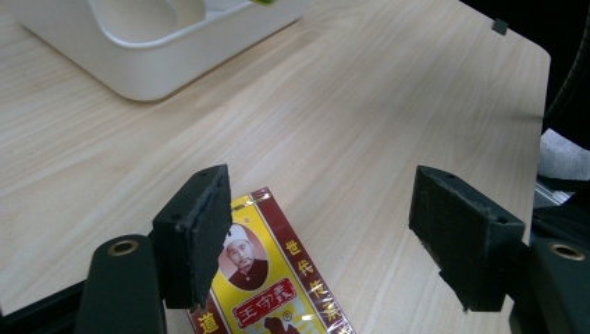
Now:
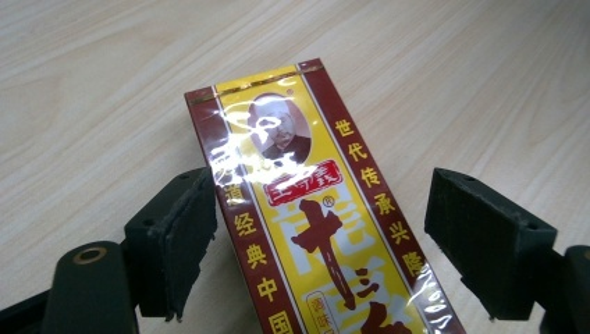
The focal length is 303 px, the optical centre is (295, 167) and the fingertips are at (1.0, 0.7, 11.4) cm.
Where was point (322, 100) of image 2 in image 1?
[273, 225]
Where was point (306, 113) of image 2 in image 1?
[261, 237]
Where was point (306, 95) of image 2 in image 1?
[260, 221]
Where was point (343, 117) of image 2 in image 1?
[291, 238]
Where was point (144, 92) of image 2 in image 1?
[107, 222]
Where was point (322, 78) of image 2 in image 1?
[271, 205]
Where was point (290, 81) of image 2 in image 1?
[246, 210]
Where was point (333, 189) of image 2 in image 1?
[290, 304]
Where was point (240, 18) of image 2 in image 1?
[193, 144]
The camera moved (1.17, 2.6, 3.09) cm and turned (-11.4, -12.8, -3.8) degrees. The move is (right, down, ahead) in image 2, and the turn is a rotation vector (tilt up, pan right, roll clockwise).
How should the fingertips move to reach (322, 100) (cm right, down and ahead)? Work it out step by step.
Same point in image 1: (273, 225)
Lens distortion: small
Corrected for the turn = (273, 225) rotated by (11.4, 12.8, 3.8) degrees = (339, 165)
Shift in y = 165 − 100 = 65 px
Pixels from centre = 165 − 167 = -2 px
Depth = (focal length × move down − pixels from centre × move ahead) ÷ shift = (303 × 2.6 − (-2) × 3.09) ÷ 65 = (787.8 − (-6.18)) ÷ 65 = 793.98 ÷ 65 = 12.2 cm
Right of the camera = (x − centre x) × depth ÷ focal length = (322 − 295) × 12.2 ÷ 303 = 1.1 cm
Down from the camera = (y − centre y) × depth ÷ focal length = (100 − 167) × 12.2 ÷ 303 = -2.7 cm
From the fingertips = (right, down, depth) − fingertips = (1.1, -2.7, 12.2) − (1.0, 0.7, 11.4) = (0.1, -3.4, 0.8) cm
Between the fingers? no
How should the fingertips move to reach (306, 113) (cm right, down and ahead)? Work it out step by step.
Same point in image 1: (261, 237)
Lens distortion: small
Corrected for the turn = (261, 237) rotated by (11.4, 12.8, 3.8) degrees = (327, 175)
Shift in y = 175 − 113 = 62 px
Pixels from centre = 175 − 167 = 8 px
Depth = (focal length × move down − pixels from centre × move ahead) ÷ shift = (303 × 2.6 − 8 × 3.09) ÷ 62 = (787.8 − 24.72) ÷ 62 = 763.08 ÷ 62 = 12.3 cm
Right of the camera = (x − centre x) × depth ÷ focal length = (306 − 295) × 12.3 ÷ 303 = 0.4 cm
Down from the camera = (y − centre y) × depth ÷ focal length = (113 − 167) × 12.3 ÷ 303 = -2.2 cm
From the fingertips = (right, down, depth) − fingertips = (0.4, -2.2, 12.3) − (1.0, 0.7, 11.4) = (-0.6, -2.9, 0.9) cm
Between the fingers? no
